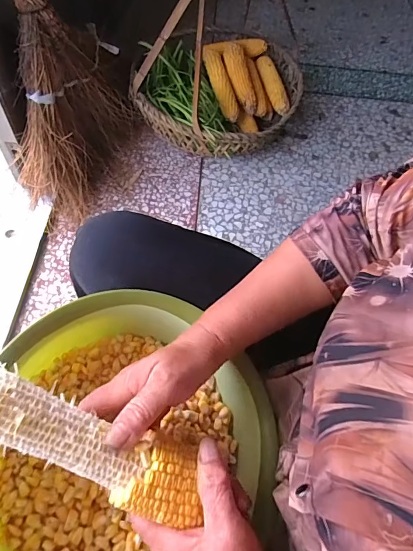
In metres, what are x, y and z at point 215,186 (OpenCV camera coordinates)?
(0.025, -0.247, 1.012)

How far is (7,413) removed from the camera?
29.3 centimetres

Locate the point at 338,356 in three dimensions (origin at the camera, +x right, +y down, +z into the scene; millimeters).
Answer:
(90, 51, 287)

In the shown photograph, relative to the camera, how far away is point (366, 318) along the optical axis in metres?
0.279

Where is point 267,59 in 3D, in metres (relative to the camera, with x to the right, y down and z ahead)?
(0.184, -0.648, 1.062)

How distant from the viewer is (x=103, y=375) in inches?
17.92

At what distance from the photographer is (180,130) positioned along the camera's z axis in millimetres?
901

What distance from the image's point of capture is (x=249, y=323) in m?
0.373

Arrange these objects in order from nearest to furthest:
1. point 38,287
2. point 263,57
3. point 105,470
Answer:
point 105,470
point 38,287
point 263,57

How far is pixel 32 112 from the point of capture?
28.96 inches

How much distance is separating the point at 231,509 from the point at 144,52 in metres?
1.015

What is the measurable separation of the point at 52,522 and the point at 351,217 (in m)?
0.380

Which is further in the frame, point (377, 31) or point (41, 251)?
point (377, 31)

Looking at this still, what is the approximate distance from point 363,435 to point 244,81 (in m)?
0.962

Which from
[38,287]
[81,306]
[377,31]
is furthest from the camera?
[377,31]

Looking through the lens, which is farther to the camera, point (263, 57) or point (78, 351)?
point (263, 57)

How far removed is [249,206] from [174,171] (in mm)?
224

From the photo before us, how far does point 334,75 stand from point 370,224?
1.160 m

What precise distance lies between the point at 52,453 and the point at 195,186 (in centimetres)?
79.3

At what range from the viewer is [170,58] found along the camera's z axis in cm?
94.0

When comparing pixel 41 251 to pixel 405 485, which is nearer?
pixel 405 485

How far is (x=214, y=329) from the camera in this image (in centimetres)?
36.0

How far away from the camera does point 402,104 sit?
1.241 metres
